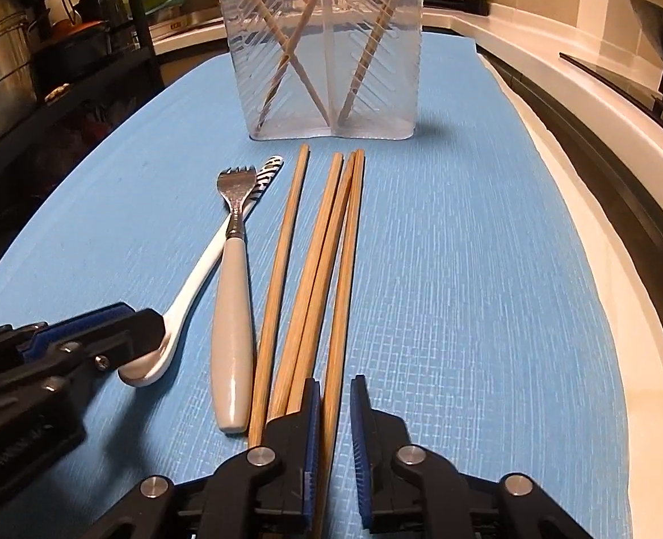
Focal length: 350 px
**which one is more distant point 216,421 or point 425,151**
Point 425,151 is the more distant one.

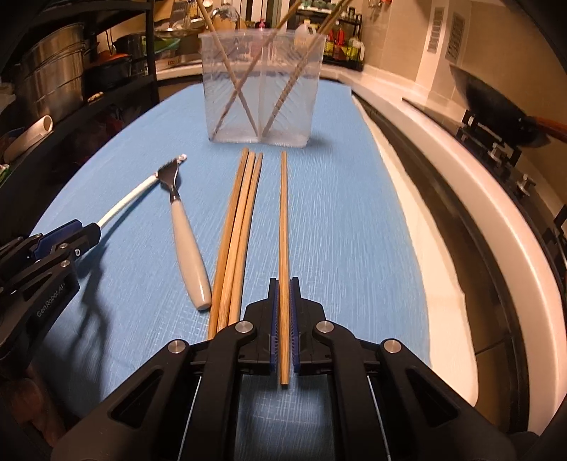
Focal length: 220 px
**which one is more distant point 330,335 or point 382,182**
Point 382,182 is the more distant one.

